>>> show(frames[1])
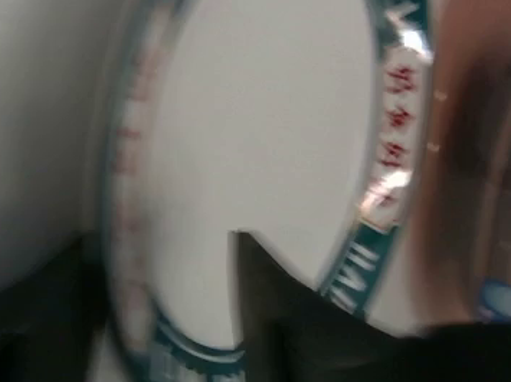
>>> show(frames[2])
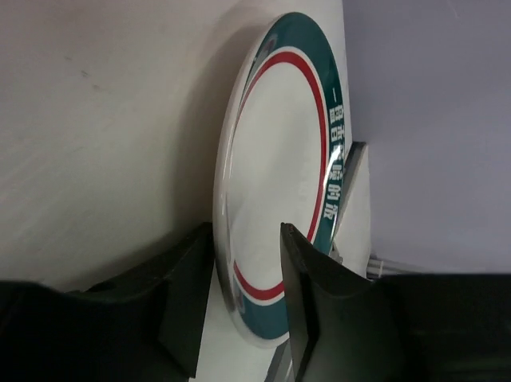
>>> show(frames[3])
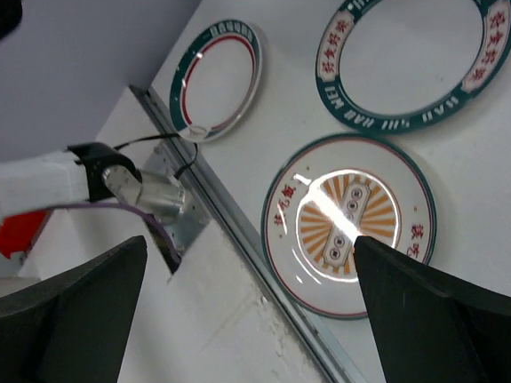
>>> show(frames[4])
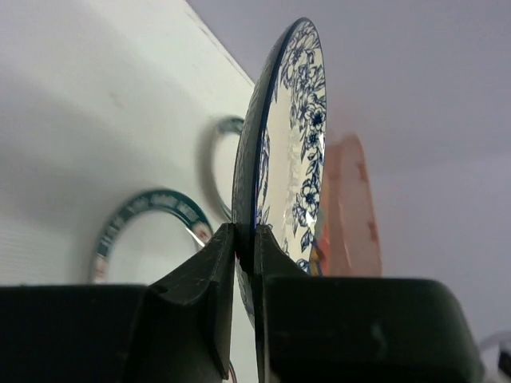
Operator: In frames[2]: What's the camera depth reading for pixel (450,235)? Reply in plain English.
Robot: Roughly 0.542 m.
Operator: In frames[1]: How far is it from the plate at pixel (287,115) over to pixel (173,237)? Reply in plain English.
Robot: I get 0.062 m.
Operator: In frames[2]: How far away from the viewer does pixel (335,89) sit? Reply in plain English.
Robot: Roughly 0.244 m from the viewpoint.
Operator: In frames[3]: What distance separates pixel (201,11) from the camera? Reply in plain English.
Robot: I'd estimate 0.621 m.
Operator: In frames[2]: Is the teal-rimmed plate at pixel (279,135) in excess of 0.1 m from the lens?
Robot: yes
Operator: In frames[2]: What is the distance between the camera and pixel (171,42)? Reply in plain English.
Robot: It's 0.118 m away.
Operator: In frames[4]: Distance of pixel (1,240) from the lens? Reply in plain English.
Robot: The depth is 0.246 m.
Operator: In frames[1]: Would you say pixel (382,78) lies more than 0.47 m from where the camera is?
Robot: no
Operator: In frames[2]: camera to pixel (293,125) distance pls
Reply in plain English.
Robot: Looks like 0.212 m.
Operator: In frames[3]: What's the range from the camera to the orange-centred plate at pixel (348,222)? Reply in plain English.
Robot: About 0.385 m from the camera.
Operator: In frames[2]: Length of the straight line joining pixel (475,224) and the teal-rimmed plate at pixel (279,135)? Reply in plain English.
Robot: Close to 0.475 m.
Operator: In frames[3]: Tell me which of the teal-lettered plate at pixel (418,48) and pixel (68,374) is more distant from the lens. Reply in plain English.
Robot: The teal-lettered plate at pixel (418,48), by depth.
